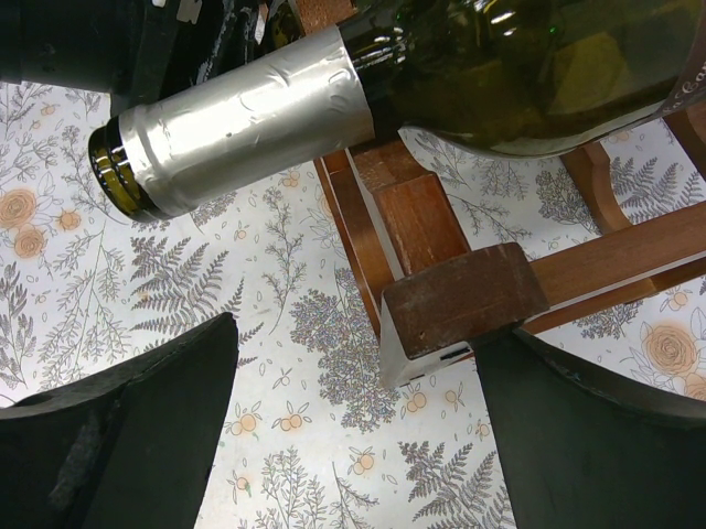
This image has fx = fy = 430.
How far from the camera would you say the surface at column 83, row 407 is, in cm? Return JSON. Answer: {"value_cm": 7.1}
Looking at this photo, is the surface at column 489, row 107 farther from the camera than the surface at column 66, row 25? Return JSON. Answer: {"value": false}
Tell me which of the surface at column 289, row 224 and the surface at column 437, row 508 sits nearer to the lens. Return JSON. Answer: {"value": "surface at column 437, row 508"}
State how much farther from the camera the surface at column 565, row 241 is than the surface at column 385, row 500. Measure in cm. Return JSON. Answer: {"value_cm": 5.2}
